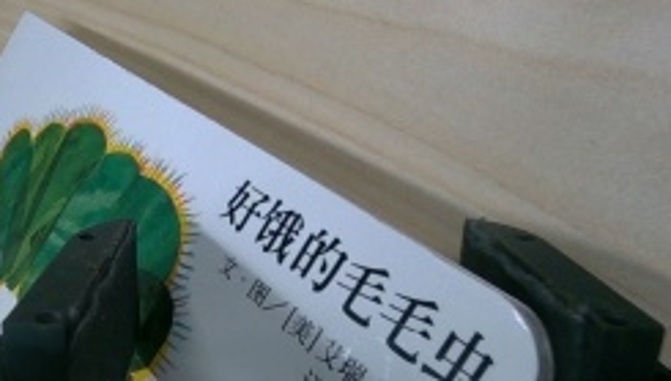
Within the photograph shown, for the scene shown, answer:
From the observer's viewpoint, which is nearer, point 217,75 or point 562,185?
point 562,185

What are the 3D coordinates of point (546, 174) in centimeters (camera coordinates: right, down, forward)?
(3.8, -0.3, 11.6)

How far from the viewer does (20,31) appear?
0.576 ft

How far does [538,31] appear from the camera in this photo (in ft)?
0.406

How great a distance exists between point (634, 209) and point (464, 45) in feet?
0.151

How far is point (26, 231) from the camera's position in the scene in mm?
142

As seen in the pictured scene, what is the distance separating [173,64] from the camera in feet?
0.541

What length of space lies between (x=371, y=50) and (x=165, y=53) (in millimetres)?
64

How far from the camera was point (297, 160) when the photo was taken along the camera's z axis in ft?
0.457

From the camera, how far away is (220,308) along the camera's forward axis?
0.299 ft

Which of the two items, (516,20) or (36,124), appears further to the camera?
(36,124)

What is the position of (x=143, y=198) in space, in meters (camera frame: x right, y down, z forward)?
(-0.037, 0.002, 0.112)

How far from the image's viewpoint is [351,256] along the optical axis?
83mm

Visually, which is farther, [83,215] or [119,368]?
[83,215]

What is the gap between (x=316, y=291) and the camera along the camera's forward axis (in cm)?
8.4

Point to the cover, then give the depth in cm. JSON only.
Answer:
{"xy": [78, 100], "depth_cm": 14.7}

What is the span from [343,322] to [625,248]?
5.5 centimetres

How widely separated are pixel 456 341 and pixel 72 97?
12.0 centimetres
